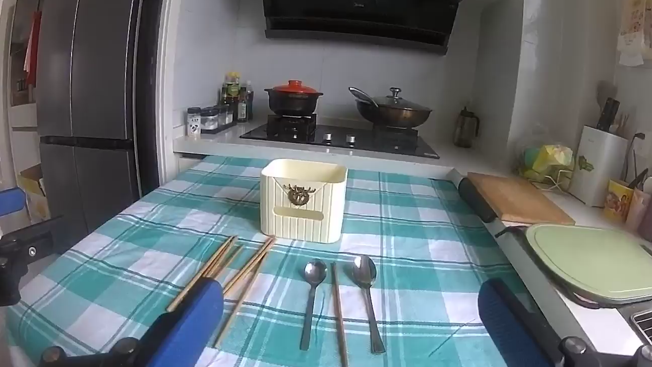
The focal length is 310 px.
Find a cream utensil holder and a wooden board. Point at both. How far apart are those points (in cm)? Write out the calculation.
Cream utensil holder: pixel (302, 196), depth ≈ 56.4 cm
Wooden board: pixel (515, 199), depth ≈ 71.4 cm
Gap in the image plane ≈ 51.1 cm
Depth gap = 71.4 − 56.4 = 15.0 cm
Total distance = √(gap in the image plane² + depth gap²) = √(51.1² + 15.0²) = 53.3 cm
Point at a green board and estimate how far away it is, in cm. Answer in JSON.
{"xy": [607, 267], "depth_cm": 42.1}
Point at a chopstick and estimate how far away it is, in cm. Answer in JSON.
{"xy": [221, 251], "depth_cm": 52.0}
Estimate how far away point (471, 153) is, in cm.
129.8
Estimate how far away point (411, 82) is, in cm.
148.2
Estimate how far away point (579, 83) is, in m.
0.82
